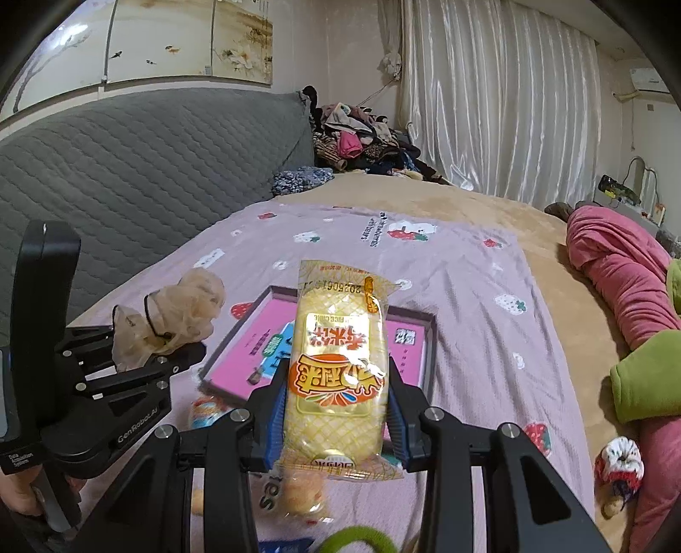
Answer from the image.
From where the camera is, is the point at (179, 303) the more distant one compared to the point at (462, 384)?
Answer: nope
Next: the point at (419, 336) or the point at (344, 82), which is closer to the camera?
Answer: the point at (419, 336)
I want to know how far the point at (241, 307) is from the camera. Measure in cm. Say it as you would aloud.
Answer: forty-eight centimetres
So how far away from us is the point at (232, 317) in this picture? Measure in cm. Say it as you would aloud.
Answer: forty-six centimetres
Estimate the camera's range to the point at (423, 441). Measure in cm. Say it as you would aloud.
Answer: seven centimetres
